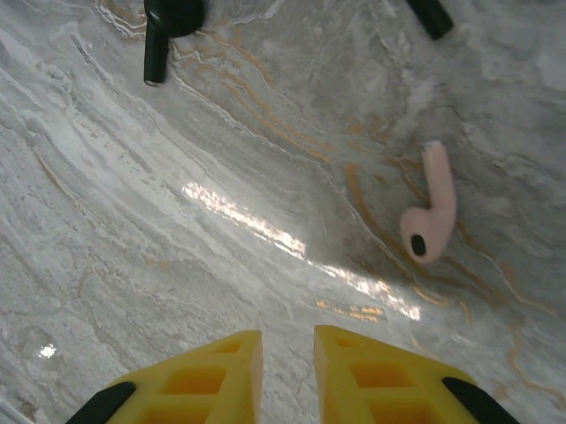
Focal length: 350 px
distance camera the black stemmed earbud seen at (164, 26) 10.2 centimetres
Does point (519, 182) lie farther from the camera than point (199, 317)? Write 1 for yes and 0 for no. 0
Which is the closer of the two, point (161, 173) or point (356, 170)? point (356, 170)
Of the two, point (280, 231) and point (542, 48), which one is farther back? point (280, 231)
